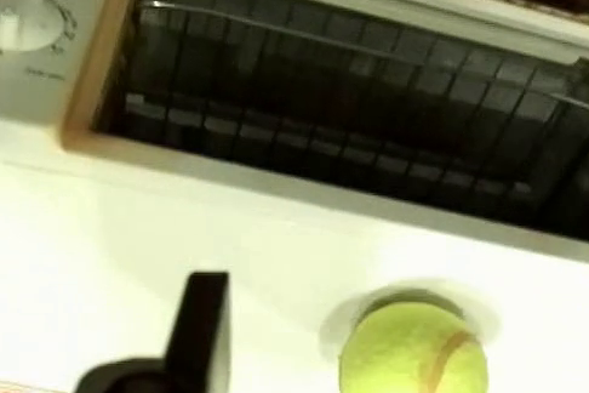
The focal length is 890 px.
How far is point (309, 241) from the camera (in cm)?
36.8
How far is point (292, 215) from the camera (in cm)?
35.8
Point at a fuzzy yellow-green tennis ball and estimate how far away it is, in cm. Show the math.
Pixel: (412, 359)
Edge pixels: (339, 377), (487, 377)
Apparent span = 487 - 339 = 148 px
True span ~ 6.1 cm
Distance = focal length * true span / apparent span = 890 * 6.1 / 148 = 36.7 cm
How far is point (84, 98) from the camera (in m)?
0.361
